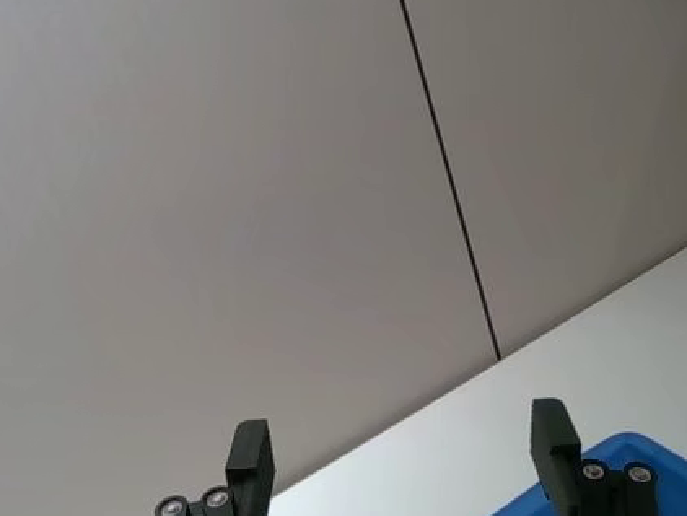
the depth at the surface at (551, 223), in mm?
612 millimetres
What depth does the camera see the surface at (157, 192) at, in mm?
458 millimetres
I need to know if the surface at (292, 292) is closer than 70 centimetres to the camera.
yes
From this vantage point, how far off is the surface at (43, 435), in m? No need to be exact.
0.46 metres
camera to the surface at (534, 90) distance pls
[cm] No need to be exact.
57 centimetres
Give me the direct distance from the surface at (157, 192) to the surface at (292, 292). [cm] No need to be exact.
13 centimetres
